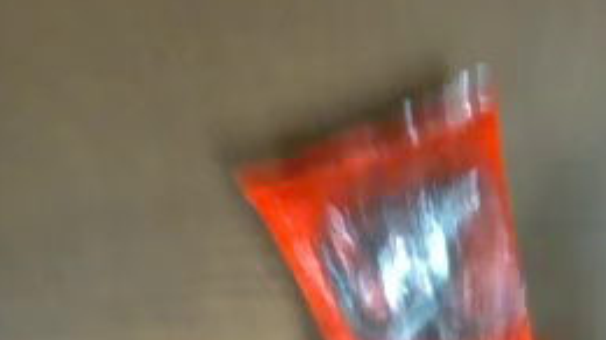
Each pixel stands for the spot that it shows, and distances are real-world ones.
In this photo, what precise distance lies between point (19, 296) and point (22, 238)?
27 mm

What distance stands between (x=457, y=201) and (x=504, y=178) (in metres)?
0.044

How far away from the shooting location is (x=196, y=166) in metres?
0.337

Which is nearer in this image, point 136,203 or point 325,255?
point 325,255

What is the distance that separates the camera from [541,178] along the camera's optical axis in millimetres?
341

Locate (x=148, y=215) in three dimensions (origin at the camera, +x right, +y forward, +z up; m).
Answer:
(-0.069, 0.339, -0.020)

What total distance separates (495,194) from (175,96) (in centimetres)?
14.2

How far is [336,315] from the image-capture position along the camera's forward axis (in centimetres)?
31.2

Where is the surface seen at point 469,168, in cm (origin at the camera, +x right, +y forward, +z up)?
(6.8, 31.2, 0.1)

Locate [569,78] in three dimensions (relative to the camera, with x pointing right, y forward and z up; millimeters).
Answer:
(119, 336, 41)

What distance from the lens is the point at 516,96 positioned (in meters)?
0.336

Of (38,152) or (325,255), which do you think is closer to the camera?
(325,255)

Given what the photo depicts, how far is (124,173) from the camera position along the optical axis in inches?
13.23

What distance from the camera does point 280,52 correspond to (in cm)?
33.1

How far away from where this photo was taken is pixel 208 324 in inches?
13.60

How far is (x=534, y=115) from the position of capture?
33.7 cm

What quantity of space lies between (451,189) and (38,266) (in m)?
0.185

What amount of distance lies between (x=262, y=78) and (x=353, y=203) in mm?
70

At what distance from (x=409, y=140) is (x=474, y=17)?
2.52 inches

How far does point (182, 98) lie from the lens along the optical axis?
1.092ft
